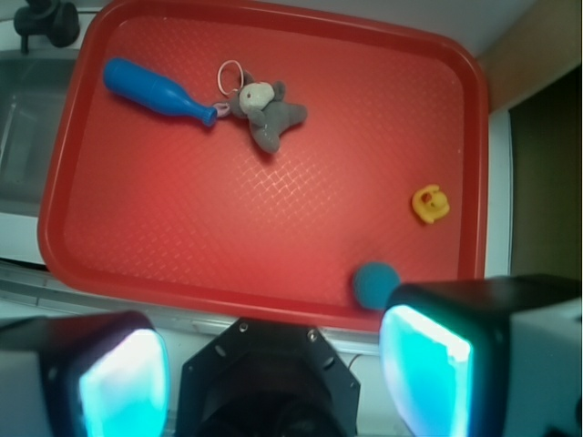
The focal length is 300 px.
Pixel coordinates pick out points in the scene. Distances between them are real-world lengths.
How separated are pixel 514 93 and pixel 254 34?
255 mm

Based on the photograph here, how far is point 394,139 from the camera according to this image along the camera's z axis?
0.942 feet

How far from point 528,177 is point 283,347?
11.09 inches

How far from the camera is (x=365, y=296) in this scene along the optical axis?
24.8 centimetres

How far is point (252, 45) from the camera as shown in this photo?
29.0 cm

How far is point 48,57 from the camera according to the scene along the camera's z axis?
283mm

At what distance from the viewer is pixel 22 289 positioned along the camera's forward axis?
258 mm

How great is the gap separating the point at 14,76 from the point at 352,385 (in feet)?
1.45

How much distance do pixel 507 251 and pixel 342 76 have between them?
0.786 feet

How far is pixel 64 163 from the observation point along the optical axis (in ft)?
0.84

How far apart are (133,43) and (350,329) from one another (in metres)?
0.34

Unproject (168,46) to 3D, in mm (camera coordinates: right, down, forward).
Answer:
(-106, -173, 286)

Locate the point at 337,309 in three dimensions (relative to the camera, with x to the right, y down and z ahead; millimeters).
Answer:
(53, 75, 261)

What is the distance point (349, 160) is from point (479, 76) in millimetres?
166

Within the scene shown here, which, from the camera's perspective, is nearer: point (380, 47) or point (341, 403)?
point (341, 403)

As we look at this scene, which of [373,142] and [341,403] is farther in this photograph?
[373,142]

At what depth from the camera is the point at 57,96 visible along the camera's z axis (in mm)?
282

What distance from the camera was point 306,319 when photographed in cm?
24.8

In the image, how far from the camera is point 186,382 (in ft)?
0.74

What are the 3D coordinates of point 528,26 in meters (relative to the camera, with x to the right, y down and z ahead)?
(0.222, -0.173, 0.231)
